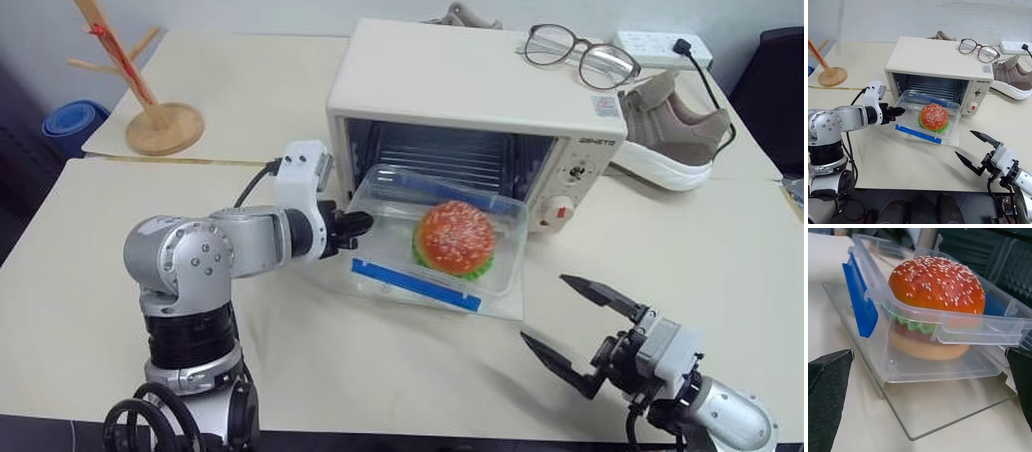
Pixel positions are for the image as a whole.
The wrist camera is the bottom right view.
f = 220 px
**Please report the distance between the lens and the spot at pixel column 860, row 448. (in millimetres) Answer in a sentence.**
The photo places the spot at pixel column 860, row 448 at a depth of 154 millimetres.

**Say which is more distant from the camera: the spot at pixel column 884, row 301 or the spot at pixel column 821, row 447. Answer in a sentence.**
Between the spot at pixel column 884, row 301 and the spot at pixel column 821, row 447, the greater distance from the camera belongs to the spot at pixel column 884, row 301.

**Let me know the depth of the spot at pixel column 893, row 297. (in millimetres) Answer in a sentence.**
Relative to the camera, the spot at pixel column 893, row 297 sits at a depth of 143 millimetres.

